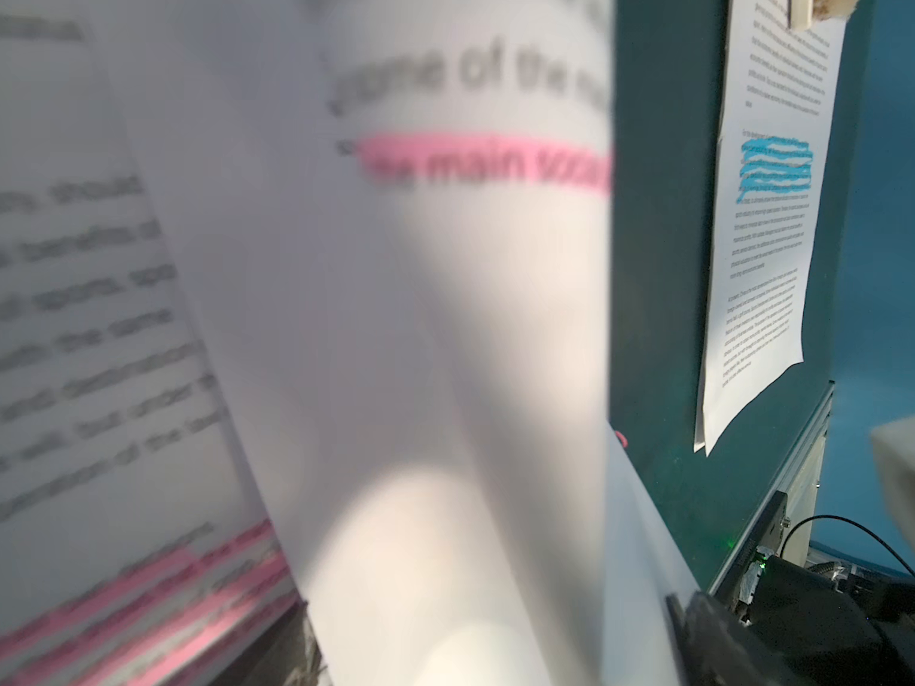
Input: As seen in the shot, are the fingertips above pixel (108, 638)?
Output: Yes.
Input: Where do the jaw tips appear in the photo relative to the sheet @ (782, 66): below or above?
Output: Below.
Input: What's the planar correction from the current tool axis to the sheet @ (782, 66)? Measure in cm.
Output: Right by 15.8 cm; up by 13.2 cm.
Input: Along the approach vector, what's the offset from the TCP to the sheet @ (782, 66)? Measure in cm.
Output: 21.3 cm.
